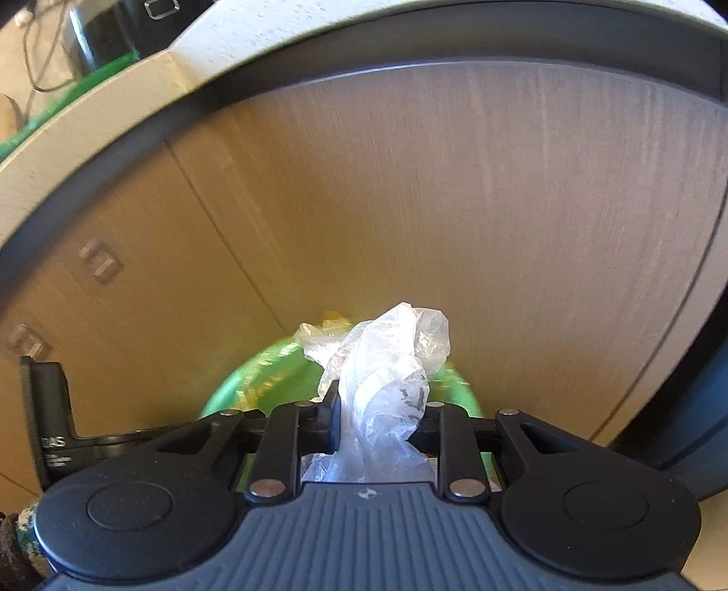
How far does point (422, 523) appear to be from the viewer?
4.9 centimetres

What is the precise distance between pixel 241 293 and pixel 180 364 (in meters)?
0.11

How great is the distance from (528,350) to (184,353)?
34.8 centimetres

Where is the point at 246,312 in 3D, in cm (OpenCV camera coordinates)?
(-14.6, 0.4, 38.7)

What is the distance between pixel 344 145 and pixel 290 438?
0.19 m

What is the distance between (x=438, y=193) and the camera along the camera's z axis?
19.1 centimetres

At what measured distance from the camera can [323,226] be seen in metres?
0.29

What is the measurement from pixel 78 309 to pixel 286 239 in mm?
228

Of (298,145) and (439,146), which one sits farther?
(298,145)

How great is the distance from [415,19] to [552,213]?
0.12 metres

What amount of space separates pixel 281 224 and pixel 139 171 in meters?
0.15

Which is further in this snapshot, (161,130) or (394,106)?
(161,130)

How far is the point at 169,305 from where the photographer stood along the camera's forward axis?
30.9cm

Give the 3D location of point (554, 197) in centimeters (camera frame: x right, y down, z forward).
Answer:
(9.1, -5.5, 14.2)

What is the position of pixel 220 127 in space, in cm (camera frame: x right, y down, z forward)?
(-13.7, -16.7, 25.8)

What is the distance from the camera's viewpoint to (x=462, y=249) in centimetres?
21.2

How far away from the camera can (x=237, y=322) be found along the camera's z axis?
15.05 inches

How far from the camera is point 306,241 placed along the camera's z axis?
0.32 meters

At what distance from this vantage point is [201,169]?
10.93 inches

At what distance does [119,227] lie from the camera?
238 millimetres

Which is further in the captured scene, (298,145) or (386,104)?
(298,145)

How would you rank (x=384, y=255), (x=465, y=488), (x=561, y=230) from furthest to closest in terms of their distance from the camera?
(x=384, y=255), (x=561, y=230), (x=465, y=488)

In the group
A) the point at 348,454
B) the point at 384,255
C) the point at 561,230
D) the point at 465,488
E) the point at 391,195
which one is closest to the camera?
the point at 465,488
